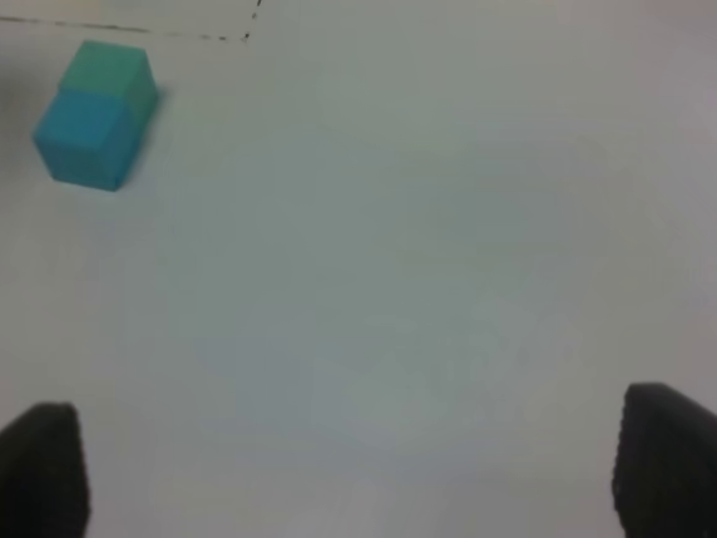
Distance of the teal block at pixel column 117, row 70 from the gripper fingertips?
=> About 35.5 cm
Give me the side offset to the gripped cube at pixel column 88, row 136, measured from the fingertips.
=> Left 11.6 cm
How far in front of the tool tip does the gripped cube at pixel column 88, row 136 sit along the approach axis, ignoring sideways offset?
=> About 30.1 cm
